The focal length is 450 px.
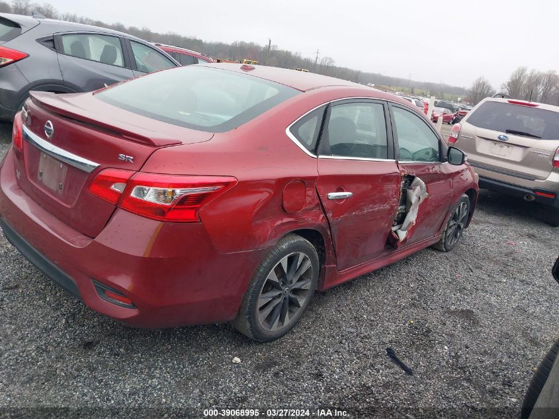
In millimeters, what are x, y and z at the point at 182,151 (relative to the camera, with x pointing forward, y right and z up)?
(2104, -453, 273)

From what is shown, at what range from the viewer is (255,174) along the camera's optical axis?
228cm

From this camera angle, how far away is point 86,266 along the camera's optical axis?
6.94ft

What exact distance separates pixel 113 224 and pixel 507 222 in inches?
238

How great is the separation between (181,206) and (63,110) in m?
0.89

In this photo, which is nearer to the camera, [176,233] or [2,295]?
[176,233]

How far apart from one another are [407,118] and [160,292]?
2573 mm

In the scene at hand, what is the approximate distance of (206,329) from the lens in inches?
109

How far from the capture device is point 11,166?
275 centimetres

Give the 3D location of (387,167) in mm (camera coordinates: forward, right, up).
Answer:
(3266, 786, 309)

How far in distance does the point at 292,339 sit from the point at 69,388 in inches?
50.7

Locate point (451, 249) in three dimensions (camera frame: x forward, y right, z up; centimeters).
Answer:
(494, 190, -44)

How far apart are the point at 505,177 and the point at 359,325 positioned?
14.2 feet

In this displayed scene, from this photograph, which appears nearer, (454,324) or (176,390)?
(176,390)

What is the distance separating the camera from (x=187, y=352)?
256 cm

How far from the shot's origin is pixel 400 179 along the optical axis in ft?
11.1

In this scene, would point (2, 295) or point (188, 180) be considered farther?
point (2, 295)

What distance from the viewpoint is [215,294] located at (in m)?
2.27

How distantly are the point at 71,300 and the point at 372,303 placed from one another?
213cm

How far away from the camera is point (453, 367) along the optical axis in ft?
9.26

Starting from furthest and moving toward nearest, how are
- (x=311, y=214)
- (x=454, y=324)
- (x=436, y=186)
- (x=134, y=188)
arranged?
(x=436, y=186), (x=454, y=324), (x=311, y=214), (x=134, y=188)

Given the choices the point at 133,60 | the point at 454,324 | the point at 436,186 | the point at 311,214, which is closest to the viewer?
the point at 311,214

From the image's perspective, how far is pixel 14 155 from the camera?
108 inches
